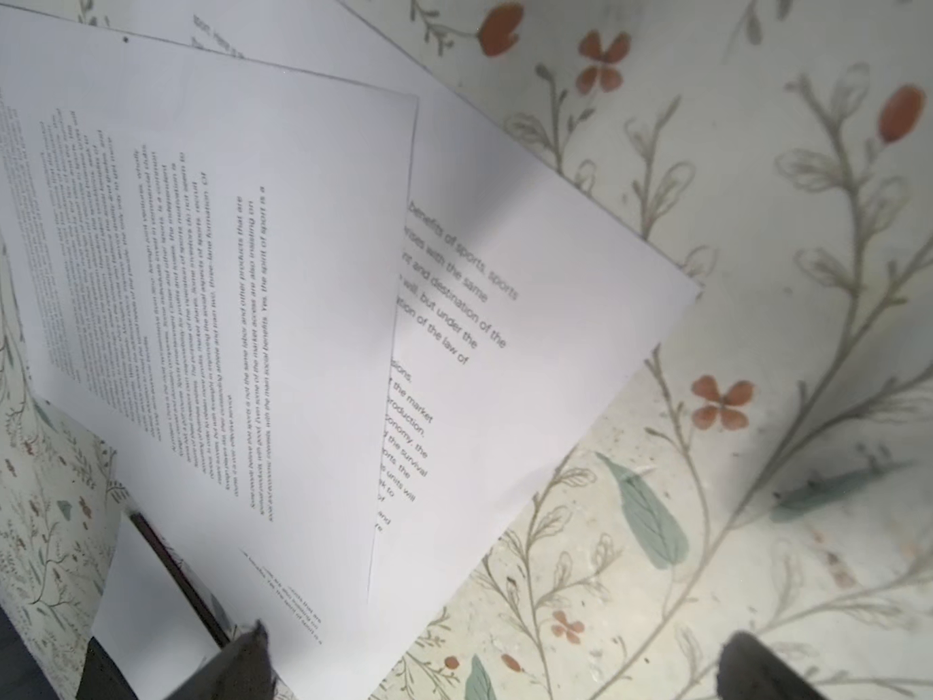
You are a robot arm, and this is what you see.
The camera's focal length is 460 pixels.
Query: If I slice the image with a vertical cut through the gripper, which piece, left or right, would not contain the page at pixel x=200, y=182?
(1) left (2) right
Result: 2
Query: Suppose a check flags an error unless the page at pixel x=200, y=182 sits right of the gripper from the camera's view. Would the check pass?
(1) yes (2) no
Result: 2
